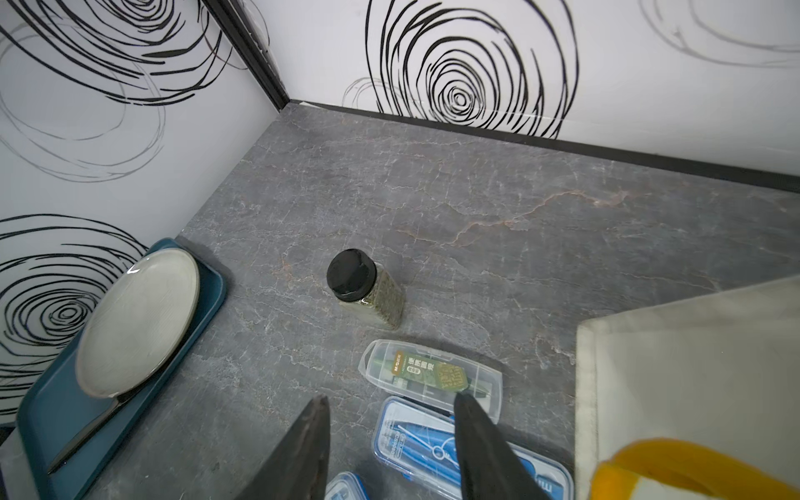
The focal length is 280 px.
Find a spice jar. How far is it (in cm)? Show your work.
Position in the image: (365, 288)
Edges: (350, 312), (383, 269)
Size in pixels = sqrt((383 - 350)^2 + (312 - 269)^2) = 54 px
True size ≈ 4.8 cm
Depth = focal length * true size / size in pixels = 280 * 4.8 / 54 = 24.9 cm
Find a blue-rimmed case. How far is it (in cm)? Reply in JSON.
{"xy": [415, 438], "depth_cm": 24.7}
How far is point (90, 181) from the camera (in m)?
0.447
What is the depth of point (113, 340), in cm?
40.8
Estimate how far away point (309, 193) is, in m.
0.455
